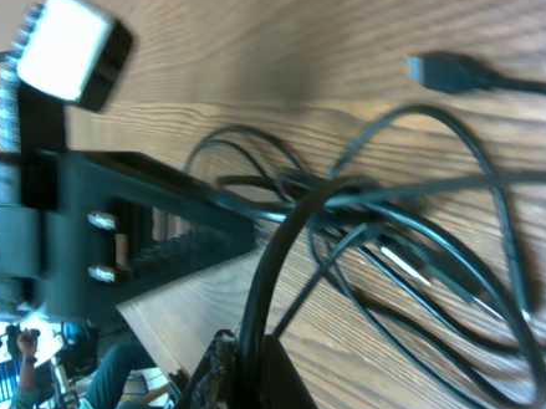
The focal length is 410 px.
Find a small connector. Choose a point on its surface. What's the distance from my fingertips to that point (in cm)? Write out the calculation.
Where the fingertips would meet: at (255, 353), depth ≈ 9.5 cm
Small connector: at (449, 72), depth ≈ 17.2 cm
Forward = object depth - fingertip depth = 17.2 - 9.5 = 7.7 cm
Right of the fingertips ≈ 8.3 cm
Down from the fingertips ≈ -9.2 cm
Total distance = √(forward² + right² + down²) = √(7.7² + 8.3² + (-9.2)²) = 14.6 cm
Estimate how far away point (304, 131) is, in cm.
27.5
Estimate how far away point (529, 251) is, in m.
0.17
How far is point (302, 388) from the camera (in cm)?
6.7
